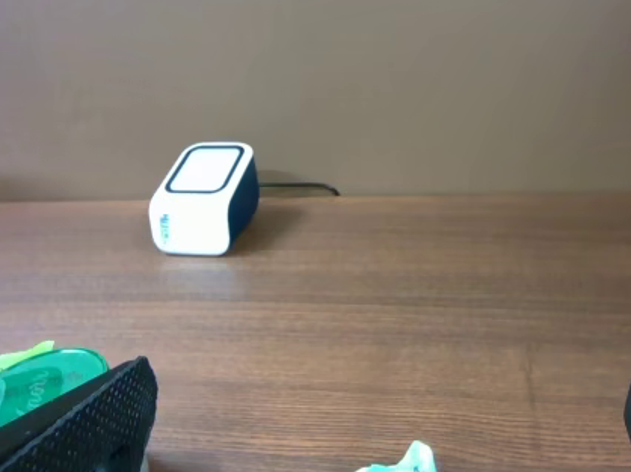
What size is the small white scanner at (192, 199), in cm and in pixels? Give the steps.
Physical size ≈ 11.2 cm
Endpoints: (151, 199), (258, 199)
Size in the image = 258 - 151 = 107 px
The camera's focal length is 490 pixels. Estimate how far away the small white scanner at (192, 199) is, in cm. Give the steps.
Distance = focal length × physical size / size in the image = 490 × 11.2 / 107 = 51.3 cm
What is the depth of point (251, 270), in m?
0.492
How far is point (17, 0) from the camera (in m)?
0.573
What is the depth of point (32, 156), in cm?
66.3
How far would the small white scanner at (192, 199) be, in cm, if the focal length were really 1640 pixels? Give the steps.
Distance = focal length × physical size / size in the image = 1640 × 11.2 / 107 = 171.7 cm
